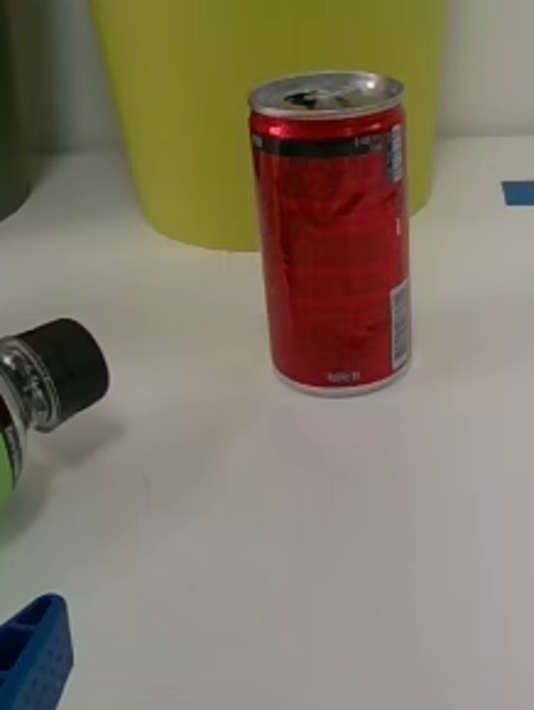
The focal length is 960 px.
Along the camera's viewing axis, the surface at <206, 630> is 255 mm out.
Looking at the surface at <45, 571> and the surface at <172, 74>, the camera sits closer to the surface at <45, 571>.
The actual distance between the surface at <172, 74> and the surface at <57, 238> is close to 117 mm.
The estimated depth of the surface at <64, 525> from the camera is 298 mm.
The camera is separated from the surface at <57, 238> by 504 mm.
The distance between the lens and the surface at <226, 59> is 419 mm.
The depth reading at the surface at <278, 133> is 302 mm.
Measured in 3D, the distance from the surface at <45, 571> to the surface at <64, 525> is 20 mm.
